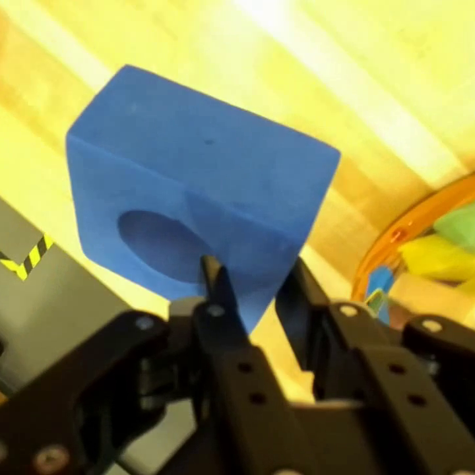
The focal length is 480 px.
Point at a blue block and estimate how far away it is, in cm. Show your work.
Position in the image: (200, 146)
Edges: (66, 148), (304, 244)
Size in pixels = √((304 − 66)² + (244 − 148)²) = 257 px
Actual size ≈ 7.9 cm
Distance = focal length × actual size ÷ size in pixels = 480 × 7.9 ÷ 257 = 14.8 cm
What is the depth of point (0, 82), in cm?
44.4
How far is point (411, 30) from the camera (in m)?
0.319
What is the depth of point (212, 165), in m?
0.147
